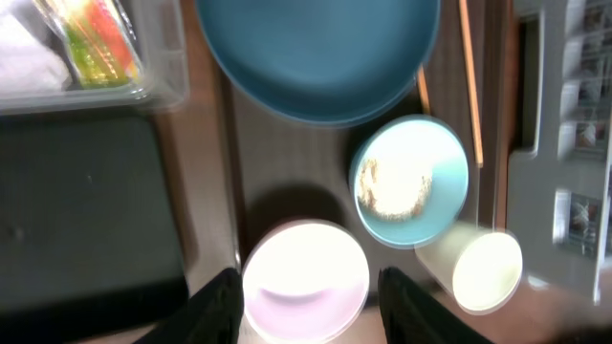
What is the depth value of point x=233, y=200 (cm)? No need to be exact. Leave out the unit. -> 30
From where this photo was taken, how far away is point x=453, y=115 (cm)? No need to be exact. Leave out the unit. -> 34
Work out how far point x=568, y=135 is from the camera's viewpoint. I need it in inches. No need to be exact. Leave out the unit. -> 12
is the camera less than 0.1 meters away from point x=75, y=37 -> Nope
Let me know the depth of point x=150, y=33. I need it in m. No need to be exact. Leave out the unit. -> 0.25
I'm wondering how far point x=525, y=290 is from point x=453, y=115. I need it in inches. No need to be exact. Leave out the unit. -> 11
